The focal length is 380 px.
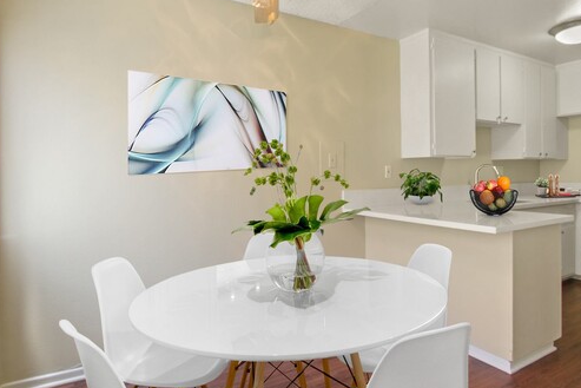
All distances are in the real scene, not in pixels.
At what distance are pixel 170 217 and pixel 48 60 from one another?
1102 millimetres

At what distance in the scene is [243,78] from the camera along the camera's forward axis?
2.61m

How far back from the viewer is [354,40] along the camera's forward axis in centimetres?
316

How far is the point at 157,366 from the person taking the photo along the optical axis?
1416mm

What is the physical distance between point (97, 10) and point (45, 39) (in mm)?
337

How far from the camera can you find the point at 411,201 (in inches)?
122

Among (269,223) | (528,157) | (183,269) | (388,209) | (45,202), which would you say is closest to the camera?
(269,223)

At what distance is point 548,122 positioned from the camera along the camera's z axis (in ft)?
14.0

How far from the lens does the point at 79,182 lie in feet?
6.88

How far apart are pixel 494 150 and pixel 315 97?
2.40 m

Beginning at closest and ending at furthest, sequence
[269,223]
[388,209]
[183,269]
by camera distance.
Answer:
1. [269,223]
2. [183,269]
3. [388,209]

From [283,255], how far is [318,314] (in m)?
0.30

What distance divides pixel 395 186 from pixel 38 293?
9.06 ft

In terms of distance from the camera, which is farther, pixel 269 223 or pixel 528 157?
pixel 528 157

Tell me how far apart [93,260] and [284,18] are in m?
2.10

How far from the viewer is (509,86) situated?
3821 millimetres

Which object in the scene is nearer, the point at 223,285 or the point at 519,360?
the point at 223,285

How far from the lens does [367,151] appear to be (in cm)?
326

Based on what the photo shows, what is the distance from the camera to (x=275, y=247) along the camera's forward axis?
1293mm

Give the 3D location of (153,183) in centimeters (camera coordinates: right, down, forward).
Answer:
(-85, -7, 231)

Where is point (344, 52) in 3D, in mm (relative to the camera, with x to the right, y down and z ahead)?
(441, -1163, 3109)

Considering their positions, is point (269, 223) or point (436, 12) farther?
point (436, 12)

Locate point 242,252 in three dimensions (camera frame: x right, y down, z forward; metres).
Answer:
(-0.34, 0.41, 2.65)
